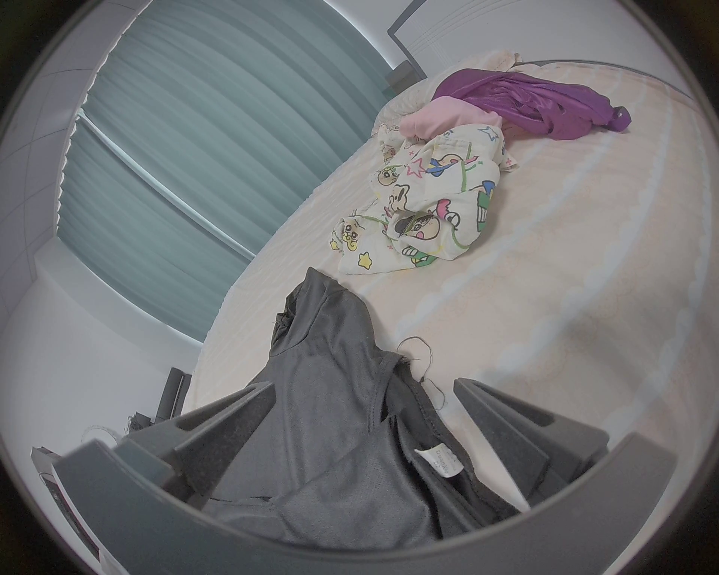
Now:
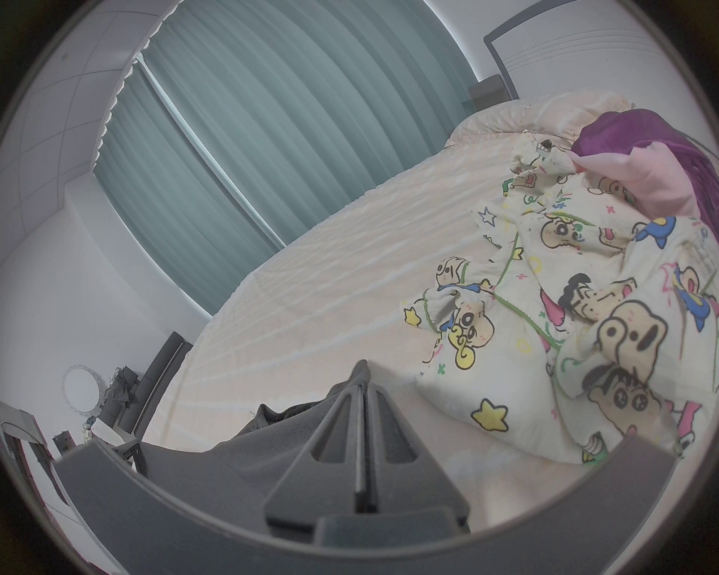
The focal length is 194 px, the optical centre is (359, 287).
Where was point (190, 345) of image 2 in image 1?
[190, 374]
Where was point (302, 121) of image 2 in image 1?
[245, 141]
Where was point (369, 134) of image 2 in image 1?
[306, 139]
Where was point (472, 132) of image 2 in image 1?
[387, 119]
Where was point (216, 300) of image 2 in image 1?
[202, 326]
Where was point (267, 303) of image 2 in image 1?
[254, 294]
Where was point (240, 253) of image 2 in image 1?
[216, 275]
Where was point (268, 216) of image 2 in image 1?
[234, 233]
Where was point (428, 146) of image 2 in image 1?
[359, 137]
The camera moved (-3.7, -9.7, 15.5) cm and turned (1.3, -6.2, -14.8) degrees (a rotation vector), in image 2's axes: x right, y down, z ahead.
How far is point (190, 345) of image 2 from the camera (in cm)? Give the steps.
Match in image 1: (190, 374)
Lens distortion: too large to triangulate
Estimated depth: about 171.4 cm
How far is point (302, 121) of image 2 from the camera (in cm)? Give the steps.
Match in image 1: (245, 141)
Lens distortion: too large to triangulate
Estimated depth: about 97.9 cm
